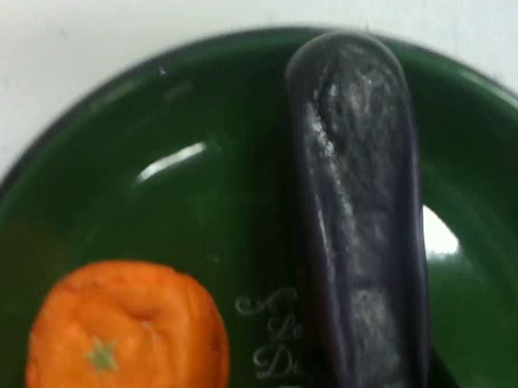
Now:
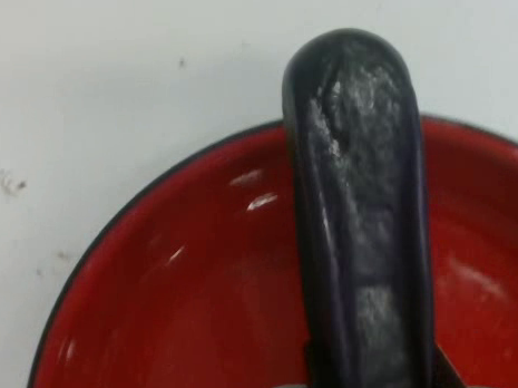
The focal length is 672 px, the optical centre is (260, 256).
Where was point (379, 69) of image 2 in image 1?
moved
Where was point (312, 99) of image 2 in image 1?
moved
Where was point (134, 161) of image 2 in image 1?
out of view
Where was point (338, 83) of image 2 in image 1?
moved
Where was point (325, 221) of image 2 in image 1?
moved
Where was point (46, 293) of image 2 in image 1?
out of view
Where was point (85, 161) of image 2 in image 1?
out of view
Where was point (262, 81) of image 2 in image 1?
out of view
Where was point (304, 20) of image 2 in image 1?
out of view
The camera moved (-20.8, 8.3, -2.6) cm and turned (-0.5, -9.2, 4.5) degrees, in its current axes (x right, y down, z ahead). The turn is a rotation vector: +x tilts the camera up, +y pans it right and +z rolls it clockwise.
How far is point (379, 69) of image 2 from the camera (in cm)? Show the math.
Match in image 1: it moved, so can't triangulate
Estimated depth ≈ 16.6 cm
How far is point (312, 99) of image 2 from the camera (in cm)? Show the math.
Match in image 1: it moved, so can't triangulate
Estimated depth ≈ 16.4 cm
